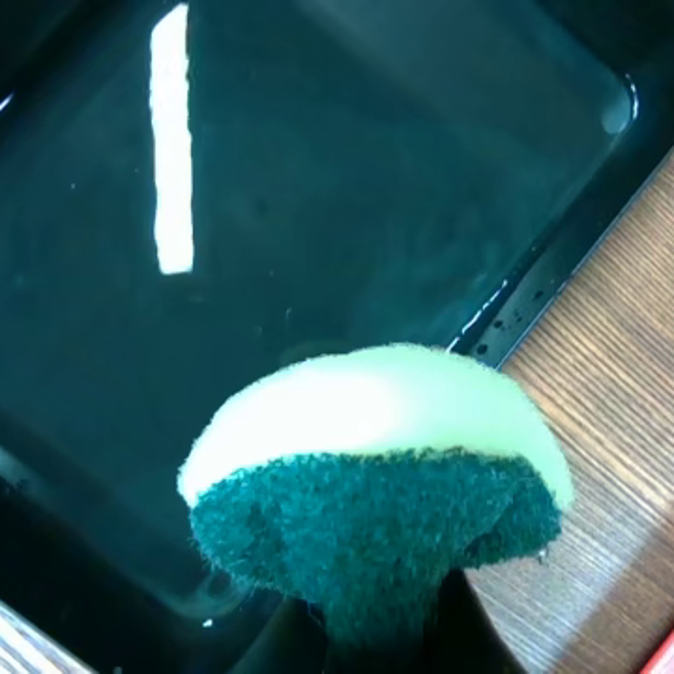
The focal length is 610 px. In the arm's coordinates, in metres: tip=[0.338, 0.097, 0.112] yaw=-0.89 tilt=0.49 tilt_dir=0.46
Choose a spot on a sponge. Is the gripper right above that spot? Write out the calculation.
Sponge: at (375, 468)
Spot straight below the gripper: (341, 441)
Offset right in the picture ≈ -0.004 m
Offset up in the picture ≈ 0.020 m (measured in the arm's xy plane; from this camera angle, the point appears below the landing spot)
Picture right, in the arm's axes = (cos(yaw), sin(yaw)) = (cos(-0.89), sin(-0.89)) = (0.629, -0.777)
Picture up, in the arm's axes = (-sin(yaw), cos(yaw)) = (0.777, 0.629)
Move = offset right × picture right + offset up × picture up = -0.004 × (0.629, -0.777) + 0.020 × (0.777, 0.629) = (0.013, 0.016) m
New position = tip + move = (0.338, 0.097) + (0.013, 0.016) = (0.351, 0.113) m
Length of the move = √(0.013² + 0.016²) = 0.021 m
Lined up (within 0.02 m)? 0.021 ≥ 0.02, so no
